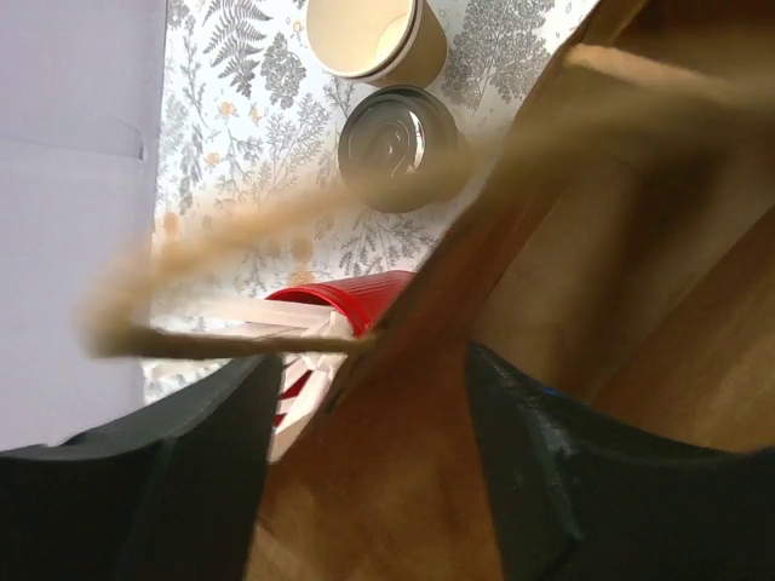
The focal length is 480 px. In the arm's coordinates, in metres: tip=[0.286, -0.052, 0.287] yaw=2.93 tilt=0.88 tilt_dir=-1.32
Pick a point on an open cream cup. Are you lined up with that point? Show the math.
Open cream cup: at (363, 36)
Spot straight below the gripper: (532, 286)
Error right in the picture ≈ -0.105 m
Error up in the picture ≈ 0.177 m
Picture right, in the arm's axes = (cos(yaw), sin(yaw)) = (cos(2.93), sin(2.93)) = (-0.978, 0.210)
Picture up, in the arm's axes = (-sin(yaw), cos(yaw)) = (-0.210, -0.978)
Move = error right × picture right + error up × picture up = -0.105 × (-0.978, 0.210) + 0.177 × (-0.210, -0.978) = (0.066, -0.195) m
Target = tip + move = (0.286, -0.052) + (0.066, -0.195) = (0.352, -0.247) m
Length of the move = √(0.066² + (-0.195)²) = 0.206 m
Lined up (within 0.02 m)? 0.206 ≥ 0.02, so no
